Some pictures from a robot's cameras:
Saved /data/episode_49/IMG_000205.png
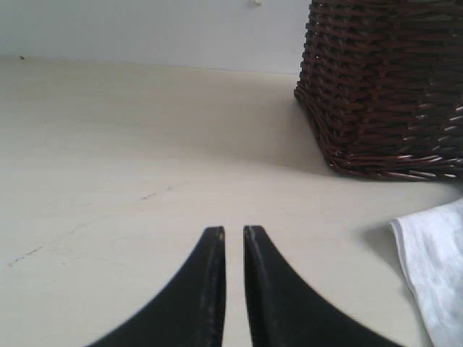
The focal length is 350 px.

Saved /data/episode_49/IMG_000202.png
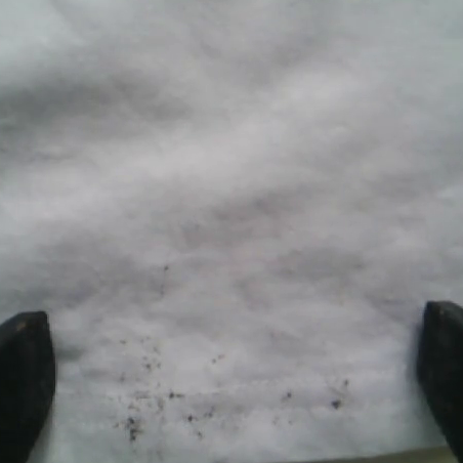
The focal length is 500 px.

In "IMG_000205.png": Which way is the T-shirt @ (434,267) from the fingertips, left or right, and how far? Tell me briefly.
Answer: Roughly 173 millimetres to the right for the T-shirt @ (434,267).
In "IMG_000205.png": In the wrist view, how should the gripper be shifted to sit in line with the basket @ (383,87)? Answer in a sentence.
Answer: 148 millimetres to the right and 13 millimetres up should do it.
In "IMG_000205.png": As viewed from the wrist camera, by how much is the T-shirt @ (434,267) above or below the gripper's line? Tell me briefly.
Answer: 125 millimetres down in the wrist view.
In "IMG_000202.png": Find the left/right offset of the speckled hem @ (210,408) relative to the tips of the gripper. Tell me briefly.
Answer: Looks like 6 millimetres to the left.
